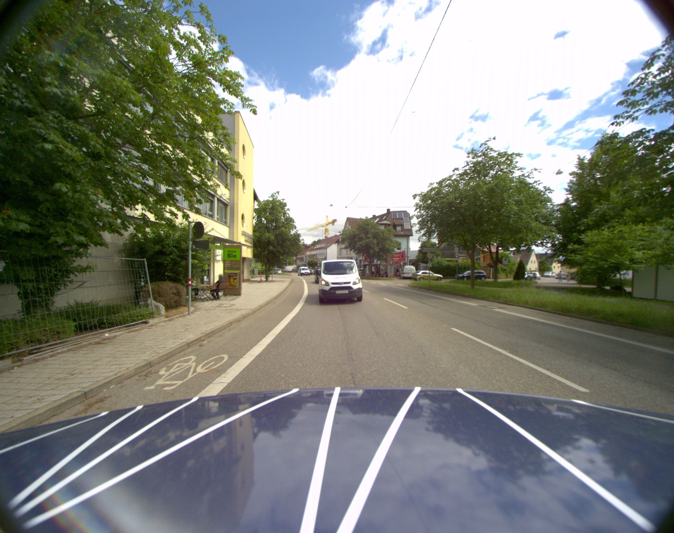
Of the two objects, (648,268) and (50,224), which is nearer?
(50,224)

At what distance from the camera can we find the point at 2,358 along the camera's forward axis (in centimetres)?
395

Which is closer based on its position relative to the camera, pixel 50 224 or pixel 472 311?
pixel 50 224

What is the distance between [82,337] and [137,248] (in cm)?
378

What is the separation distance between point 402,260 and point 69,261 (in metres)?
40.8

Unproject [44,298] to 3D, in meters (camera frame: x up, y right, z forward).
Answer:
(-0.62, -6.16, 4.96)

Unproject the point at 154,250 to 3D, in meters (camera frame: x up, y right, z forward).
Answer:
(0.70, -6.86, 8.81)

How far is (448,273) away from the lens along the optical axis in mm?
34744

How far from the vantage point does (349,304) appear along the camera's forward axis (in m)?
10.9

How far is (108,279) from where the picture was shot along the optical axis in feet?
27.3

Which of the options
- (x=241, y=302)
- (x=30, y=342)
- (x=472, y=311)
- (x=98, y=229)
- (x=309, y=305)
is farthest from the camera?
(x=241, y=302)

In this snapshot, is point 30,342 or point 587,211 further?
point 587,211

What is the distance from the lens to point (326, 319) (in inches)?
309

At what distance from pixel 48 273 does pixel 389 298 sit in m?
11.7

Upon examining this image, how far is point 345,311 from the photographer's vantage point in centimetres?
908

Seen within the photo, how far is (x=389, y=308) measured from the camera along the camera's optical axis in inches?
378

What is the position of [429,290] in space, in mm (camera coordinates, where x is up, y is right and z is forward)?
(-1534, 6662, 17352)

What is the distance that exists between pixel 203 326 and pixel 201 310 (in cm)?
318

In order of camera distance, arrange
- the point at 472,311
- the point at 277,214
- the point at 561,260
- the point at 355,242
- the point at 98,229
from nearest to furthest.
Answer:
the point at 98,229 → the point at 472,311 → the point at 561,260 → the point at 277,214 → the point at 355,242

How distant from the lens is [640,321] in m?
6.90

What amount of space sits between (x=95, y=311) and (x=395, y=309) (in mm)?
9685

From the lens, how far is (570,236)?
1765 centimetres

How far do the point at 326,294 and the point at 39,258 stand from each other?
769cm
